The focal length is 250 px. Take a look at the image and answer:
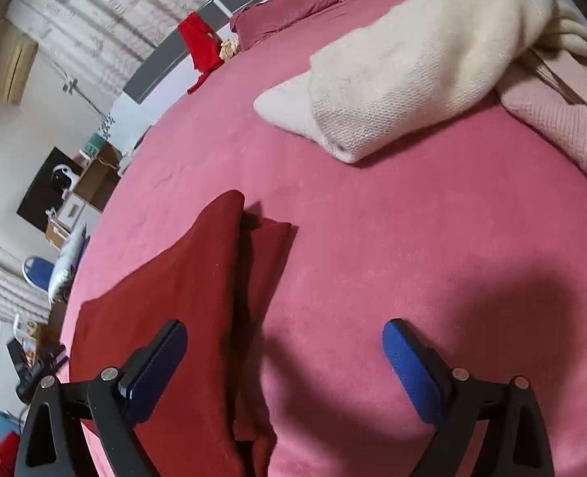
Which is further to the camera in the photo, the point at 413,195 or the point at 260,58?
the point at 260,58

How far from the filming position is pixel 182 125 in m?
0.697

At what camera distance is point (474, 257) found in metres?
0.112

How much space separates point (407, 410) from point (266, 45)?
42.97 inches

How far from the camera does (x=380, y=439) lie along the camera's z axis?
0.090 meters

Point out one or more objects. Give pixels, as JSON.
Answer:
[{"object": "pale pink knitted cloth", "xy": [568, 126]}, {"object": "cream knitted garment", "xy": [405, 73]}]

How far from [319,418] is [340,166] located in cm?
18.7

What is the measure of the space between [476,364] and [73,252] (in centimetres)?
169.1

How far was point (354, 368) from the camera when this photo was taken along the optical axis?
4.76 inches

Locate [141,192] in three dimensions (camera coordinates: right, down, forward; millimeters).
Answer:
(-409, -128, 575)

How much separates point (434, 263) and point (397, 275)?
0.023 m

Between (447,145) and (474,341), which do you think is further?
(447,145)

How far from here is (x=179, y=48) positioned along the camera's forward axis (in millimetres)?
1143

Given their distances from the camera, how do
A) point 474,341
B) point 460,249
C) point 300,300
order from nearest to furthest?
point 474,341 < point 460,249 < point 300,300

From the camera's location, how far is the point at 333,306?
5.80 inches

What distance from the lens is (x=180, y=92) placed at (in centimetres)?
141.4

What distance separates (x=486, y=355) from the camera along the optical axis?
0.084 m

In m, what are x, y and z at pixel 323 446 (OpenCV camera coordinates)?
(0.018, 0.116, 0.102)
